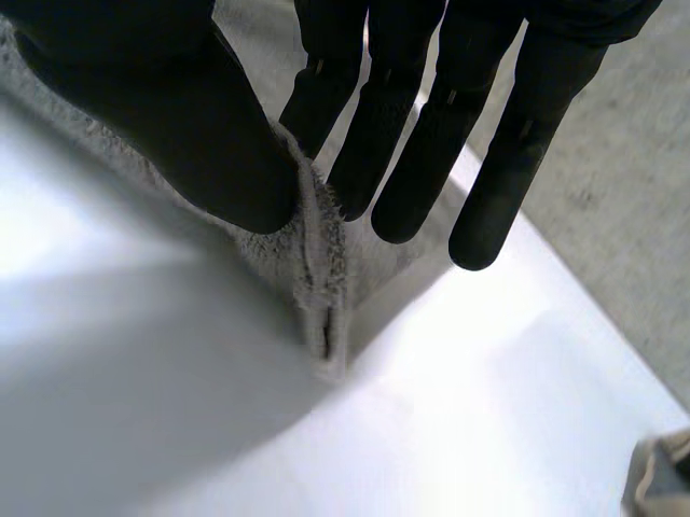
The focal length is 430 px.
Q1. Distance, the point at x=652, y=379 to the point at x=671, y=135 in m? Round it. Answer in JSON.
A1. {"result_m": 0.30}

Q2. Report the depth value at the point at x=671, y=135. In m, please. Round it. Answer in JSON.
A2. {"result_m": 0.50}

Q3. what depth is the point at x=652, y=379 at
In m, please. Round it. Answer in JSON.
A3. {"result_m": 0.51}

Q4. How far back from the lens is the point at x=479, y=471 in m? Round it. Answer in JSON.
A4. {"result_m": 0.21}

